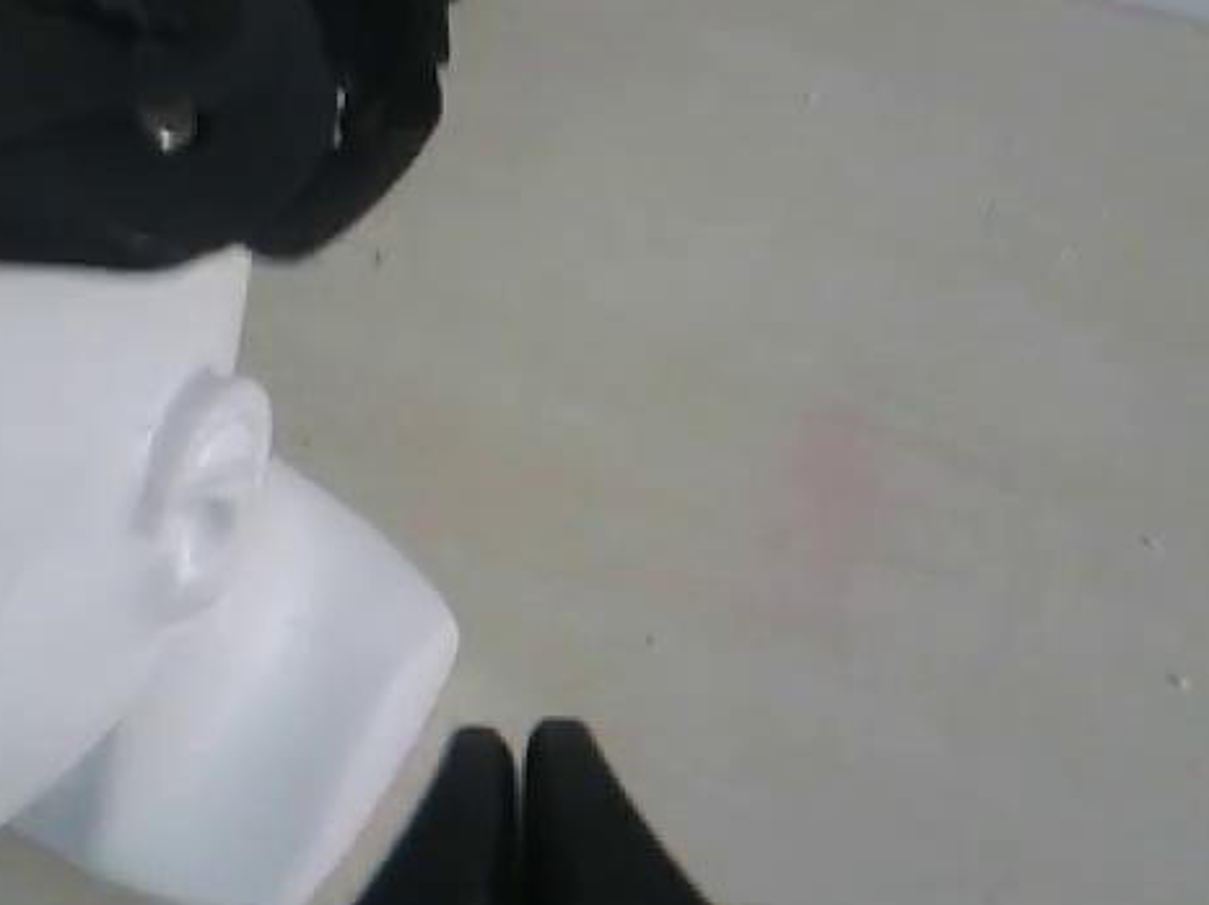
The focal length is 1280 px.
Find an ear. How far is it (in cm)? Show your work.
Pixel: (206, 473)
Edge pixels: (152, 605), (242, 376)
Span in pixels = √((242 - 152)² + (605 - 376)²) = 246 px
Actual span ≈ 4.8 cm
Distance from the camera = focal length × actual span / span in pixels = 1280 × 4.8 / 246 = 25.0 cm
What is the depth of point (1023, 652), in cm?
46.0
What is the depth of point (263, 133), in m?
0.18
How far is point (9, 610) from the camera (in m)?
0.21
